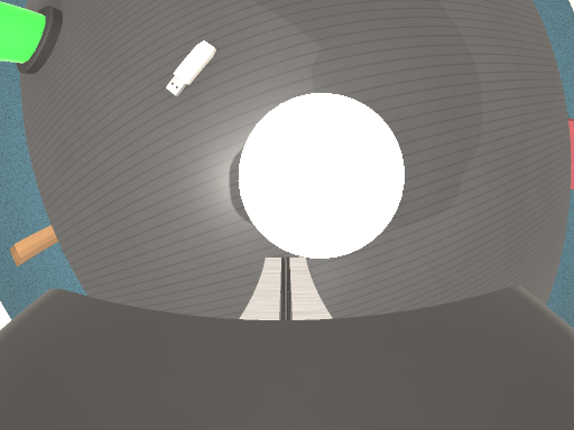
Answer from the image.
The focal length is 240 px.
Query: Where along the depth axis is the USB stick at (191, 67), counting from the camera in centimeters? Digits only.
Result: 13.7
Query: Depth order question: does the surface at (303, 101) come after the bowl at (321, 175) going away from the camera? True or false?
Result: false
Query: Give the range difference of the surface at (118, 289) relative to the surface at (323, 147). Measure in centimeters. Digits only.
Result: 4.8
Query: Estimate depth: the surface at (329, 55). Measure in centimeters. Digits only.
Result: 14.3
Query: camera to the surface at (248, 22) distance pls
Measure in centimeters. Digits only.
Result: 13.5
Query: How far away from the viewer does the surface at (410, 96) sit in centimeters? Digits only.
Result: 15.0
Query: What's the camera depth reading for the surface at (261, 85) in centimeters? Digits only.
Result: 15.1
